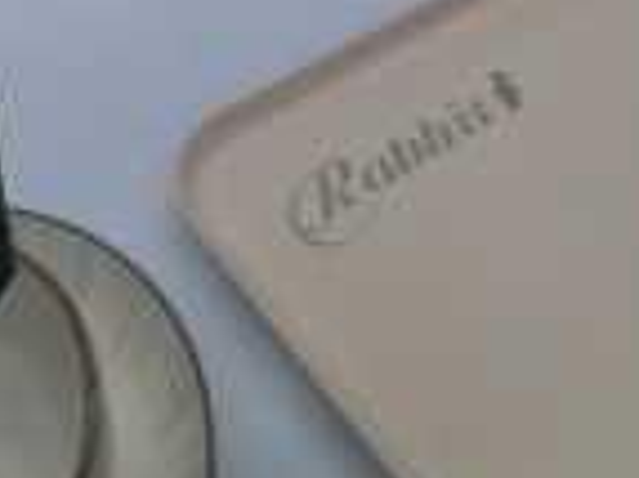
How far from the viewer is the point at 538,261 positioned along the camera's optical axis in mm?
302

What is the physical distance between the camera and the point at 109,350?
271 mm

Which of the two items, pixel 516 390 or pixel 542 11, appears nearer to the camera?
pixel 516 390

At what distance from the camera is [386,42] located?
360mm

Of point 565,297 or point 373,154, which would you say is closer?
point 565,297

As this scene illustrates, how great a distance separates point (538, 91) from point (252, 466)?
0.551 ft

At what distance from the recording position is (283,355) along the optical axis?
0.29m

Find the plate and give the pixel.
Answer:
(127, 386)

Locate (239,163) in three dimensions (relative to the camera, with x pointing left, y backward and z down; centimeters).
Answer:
(2.8, -33.4, -2.7)

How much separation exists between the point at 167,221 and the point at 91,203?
0.094 feet

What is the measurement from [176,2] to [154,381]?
0.641 feet

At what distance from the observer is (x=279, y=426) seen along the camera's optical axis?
27.6cm

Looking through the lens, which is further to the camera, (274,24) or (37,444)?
(274,24)

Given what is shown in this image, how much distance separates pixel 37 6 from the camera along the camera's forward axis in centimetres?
40.0

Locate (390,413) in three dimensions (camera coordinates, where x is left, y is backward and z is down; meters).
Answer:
(-0.019, -0.274, 0.047)

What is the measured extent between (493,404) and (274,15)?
0.19 metres

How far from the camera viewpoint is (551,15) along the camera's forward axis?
369 mm

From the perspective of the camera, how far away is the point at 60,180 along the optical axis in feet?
1.11
